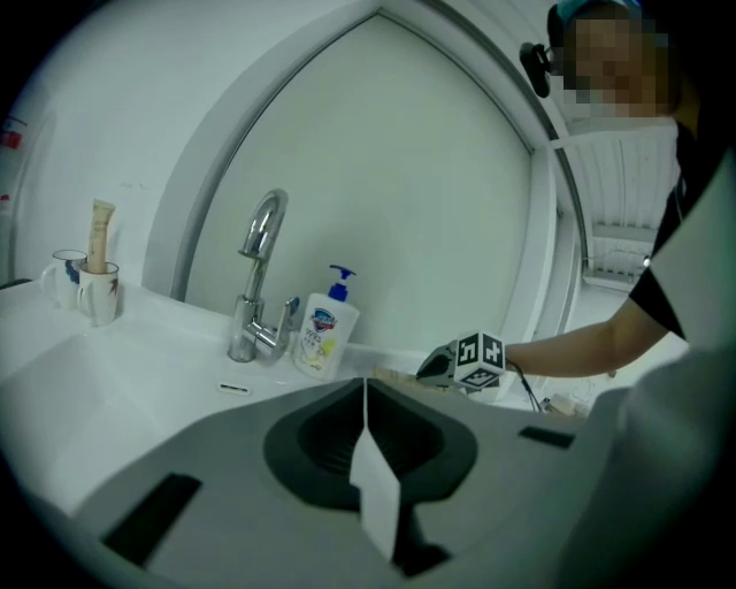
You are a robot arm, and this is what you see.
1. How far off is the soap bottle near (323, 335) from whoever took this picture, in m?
Estimated at 0.272 m.
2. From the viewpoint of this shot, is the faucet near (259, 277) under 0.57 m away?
Yes.
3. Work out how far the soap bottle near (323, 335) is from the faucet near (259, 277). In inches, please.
About 5.3 in apart.
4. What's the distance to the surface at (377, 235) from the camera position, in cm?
Estimated at 52.0 cm.
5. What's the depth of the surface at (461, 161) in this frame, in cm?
60.2 cm, roughly.
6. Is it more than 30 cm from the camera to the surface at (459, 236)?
Yes.
